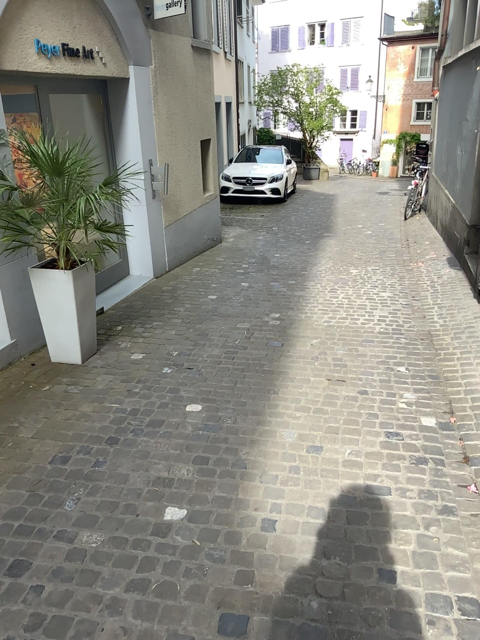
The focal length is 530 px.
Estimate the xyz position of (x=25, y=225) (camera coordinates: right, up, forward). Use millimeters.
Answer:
(-1347, 554, 3361)

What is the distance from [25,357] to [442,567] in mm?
2999

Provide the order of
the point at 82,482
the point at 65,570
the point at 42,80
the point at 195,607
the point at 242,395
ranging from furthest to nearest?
the point at 42,80
the point at 242,395
the point at 82,482
the point at 65,570
the point at 195,607

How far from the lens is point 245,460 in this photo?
2660 millimetres

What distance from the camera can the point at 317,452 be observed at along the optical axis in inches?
107

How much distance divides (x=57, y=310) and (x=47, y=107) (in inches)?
72.0

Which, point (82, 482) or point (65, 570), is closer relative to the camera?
point (65, 570)

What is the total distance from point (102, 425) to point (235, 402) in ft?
2.57

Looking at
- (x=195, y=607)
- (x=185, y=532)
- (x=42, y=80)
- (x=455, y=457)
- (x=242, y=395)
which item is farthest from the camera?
(x=42, y=80)

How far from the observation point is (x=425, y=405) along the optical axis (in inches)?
126

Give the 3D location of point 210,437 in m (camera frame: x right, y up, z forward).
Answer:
(-0.15, -0.67, 2.86)

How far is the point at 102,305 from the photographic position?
4.85 m

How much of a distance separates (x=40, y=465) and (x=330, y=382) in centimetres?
181

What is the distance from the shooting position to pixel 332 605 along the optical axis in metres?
1.84

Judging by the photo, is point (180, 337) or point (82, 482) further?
point (180, 337)

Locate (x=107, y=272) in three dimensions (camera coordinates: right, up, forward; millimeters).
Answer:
(-1225, 377, 4973)

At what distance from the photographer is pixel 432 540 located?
2129mm

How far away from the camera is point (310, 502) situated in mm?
2346

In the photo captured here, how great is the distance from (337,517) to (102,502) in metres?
1.02

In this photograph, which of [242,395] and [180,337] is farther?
[180,337]

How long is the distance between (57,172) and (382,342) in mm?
2615

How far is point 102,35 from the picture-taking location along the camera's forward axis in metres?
4.70

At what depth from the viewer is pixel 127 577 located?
195cm
